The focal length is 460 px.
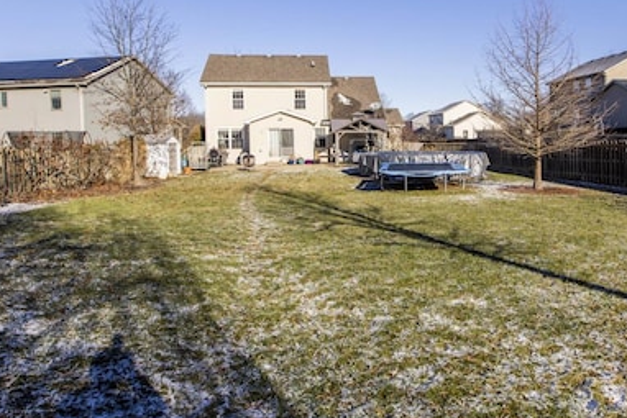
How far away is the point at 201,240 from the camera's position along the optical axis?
8.64 meters

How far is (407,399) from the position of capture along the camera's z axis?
10.7 feet

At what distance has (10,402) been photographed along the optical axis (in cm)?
358

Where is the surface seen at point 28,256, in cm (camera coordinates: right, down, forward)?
(-427, 67, 767)

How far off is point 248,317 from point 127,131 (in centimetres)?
1990

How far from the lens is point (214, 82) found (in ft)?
111

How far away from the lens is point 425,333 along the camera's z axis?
4240 mm

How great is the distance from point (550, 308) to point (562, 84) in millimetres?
11965

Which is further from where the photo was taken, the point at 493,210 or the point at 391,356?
the point at 493,210

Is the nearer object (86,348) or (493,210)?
(86,348)

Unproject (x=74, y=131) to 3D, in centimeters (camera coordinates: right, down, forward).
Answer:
(-1391, -472, 2862)

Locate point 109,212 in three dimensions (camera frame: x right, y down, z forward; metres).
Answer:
(-5.15, 0.01, 12.55)

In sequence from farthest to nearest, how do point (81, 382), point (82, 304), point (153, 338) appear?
1. point (82, 304)
2. point (153, 338)
3. point (81, 382)

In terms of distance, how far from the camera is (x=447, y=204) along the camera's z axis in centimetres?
1212

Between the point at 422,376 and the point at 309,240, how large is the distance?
4932mm

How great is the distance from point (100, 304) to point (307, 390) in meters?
2.98

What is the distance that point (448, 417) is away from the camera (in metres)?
3.02

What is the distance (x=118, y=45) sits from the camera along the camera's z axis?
19989 mm

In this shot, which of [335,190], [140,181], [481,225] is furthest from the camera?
[140,181]

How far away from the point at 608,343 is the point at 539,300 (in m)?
1.04

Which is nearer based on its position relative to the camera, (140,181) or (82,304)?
(82,304)

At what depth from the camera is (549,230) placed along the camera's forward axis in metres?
8.34

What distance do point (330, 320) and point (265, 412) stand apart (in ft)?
4.97
